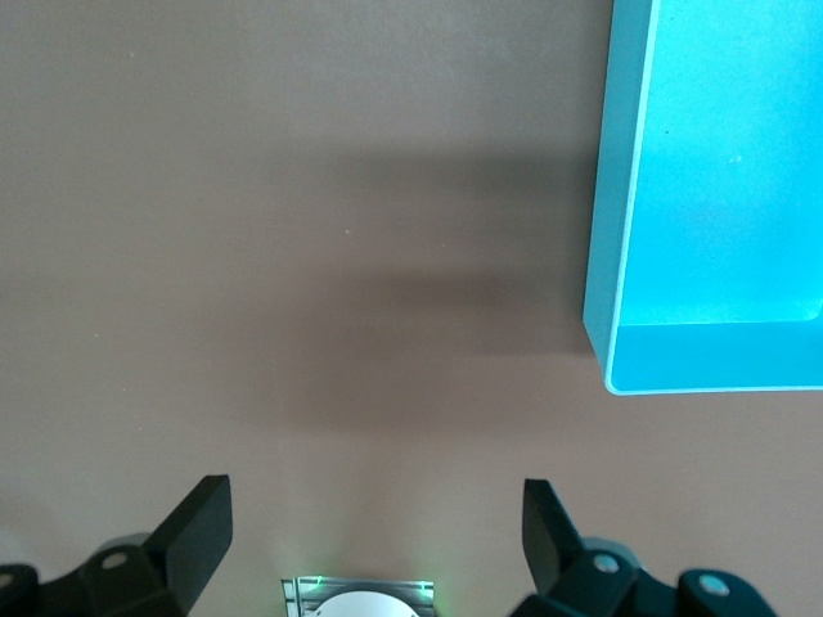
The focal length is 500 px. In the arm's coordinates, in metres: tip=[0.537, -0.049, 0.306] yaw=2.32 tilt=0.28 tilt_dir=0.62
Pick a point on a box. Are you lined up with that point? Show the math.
Box: at (617, 232)
Where the gripper would land: (411, 243)
Gap right in the picture ≈ 0.151 m
Gap up in the picture ≈ 0.032 m
Picture right, in the arm's axes = (cos(yaw), sin(yaw)) = (cos(2.32), sin(2.32)) = (-0.681, 0.732)
Picture up, in the arm's axes = (-sin(yaw), cos(yaw)) = (-0.732, -0.681)
Move = gap right · picture right + gap up · picture up = 0.151 · (-0.681, 0.732) + 0.032 · (-0.732, -0.681) = (-0.126, 0.089) m
New position = tip + move = (0.537, -0.049) + (-0.126, 0.089) = (0.411, 0.040) m
Distance to move = √((-0.126)² + 0.089²) = 0.154 m
Lined up (within 0.02 m)? 0.154 ≥ 0.02, so no
